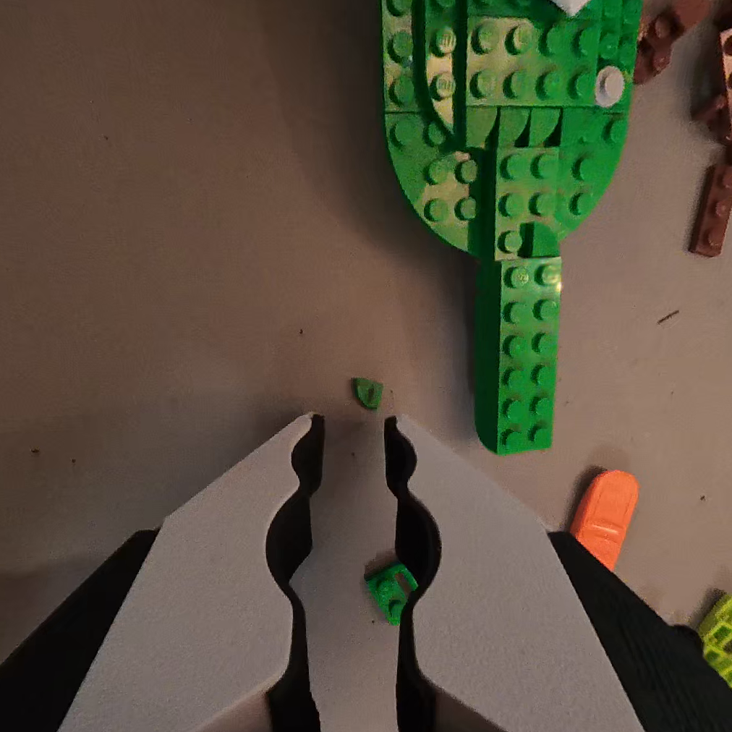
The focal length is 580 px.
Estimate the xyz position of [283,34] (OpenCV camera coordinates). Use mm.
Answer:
(-21, -79, 162)

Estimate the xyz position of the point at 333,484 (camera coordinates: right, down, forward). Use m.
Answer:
(-0.009, 0.035, 0.161)

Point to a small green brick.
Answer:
(390, 589)

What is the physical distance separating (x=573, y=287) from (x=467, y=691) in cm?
13.4

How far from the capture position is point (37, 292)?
0.489ft

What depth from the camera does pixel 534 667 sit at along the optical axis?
0.067 meters

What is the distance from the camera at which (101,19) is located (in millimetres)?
155

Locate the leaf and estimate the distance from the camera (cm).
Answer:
[511,78], 13.8 cm

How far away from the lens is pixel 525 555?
8.7 cm

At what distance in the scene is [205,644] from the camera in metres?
0.070

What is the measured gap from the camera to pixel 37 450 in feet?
0.482

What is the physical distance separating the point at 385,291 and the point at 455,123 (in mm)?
43

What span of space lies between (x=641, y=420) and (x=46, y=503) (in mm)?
171

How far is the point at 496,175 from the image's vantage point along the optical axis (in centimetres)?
14.3

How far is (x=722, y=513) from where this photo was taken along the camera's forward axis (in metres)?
0.182
